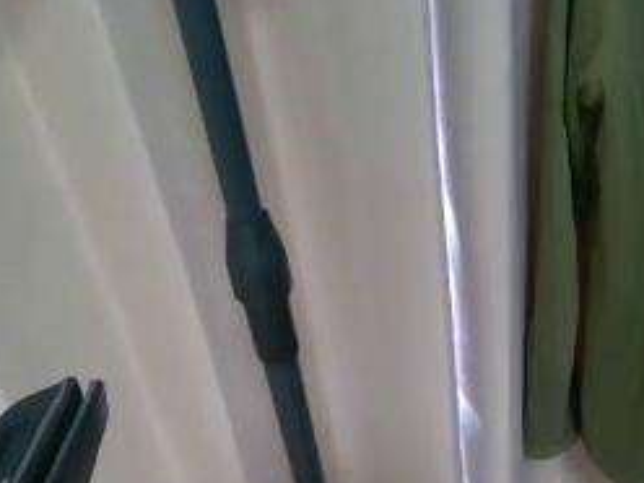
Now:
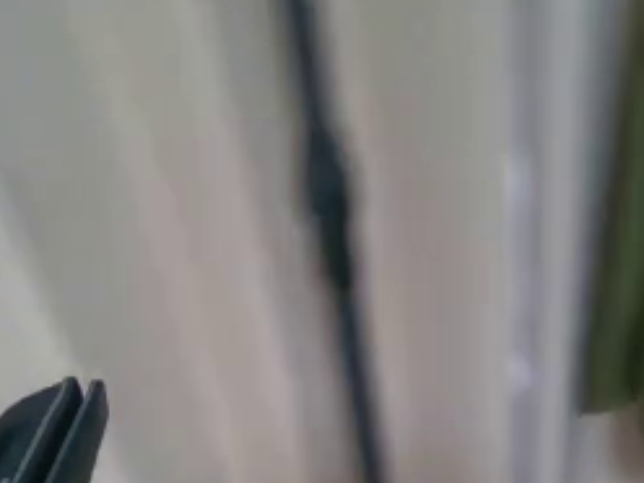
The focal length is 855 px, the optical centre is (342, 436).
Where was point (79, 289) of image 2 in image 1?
[20, 343]
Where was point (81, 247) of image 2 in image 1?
[21, 302]
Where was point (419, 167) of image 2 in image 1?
[359, 213]
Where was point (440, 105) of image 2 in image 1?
[376, 153]
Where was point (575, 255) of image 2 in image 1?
[517, 296]
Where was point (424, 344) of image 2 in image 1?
[373, 383]
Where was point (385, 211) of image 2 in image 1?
[328, 256]
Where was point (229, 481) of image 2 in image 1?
out of view
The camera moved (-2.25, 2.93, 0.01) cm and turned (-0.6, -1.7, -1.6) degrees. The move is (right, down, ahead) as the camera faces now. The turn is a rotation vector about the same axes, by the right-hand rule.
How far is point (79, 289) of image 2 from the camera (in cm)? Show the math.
In image 1: (20, 343)
Lens distortion: small
Without the rotation = (20, 343) rotated by (0.6, 1.7, 1.6) degrees = (51, 326)
Parallax in y = 326 - 289 = 37 px
Pixels from centre = 326 - 436 = -110 px
Depth = (focal length · move down - pixels from centre · move ahead) / parallax = (855 · 2.93 - (-110) · 0.01) / 37 = (2505.15 - (-1.1)) / 37 = 2506.25 / 37 = 67.7 cm
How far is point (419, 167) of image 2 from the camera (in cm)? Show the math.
In image 1: (359, 213)
Lens distortion: small
Without the rotation = (359, 213) rotated by (0.6, 1.7, 1.6) degrees = (391, 204)
Parallax in y = 204 - 167 = 37 px
Pixels from centre = 204 - 436 = -232 px
Depth = (focal length · move down - pixels from centre · move ahead) / parallax = (855 · 2.93 - (-232) · 0.01) / 37 = (2505.15 - (-2.32)) / 37 = 2507.47 / 37 = 67.8 cm
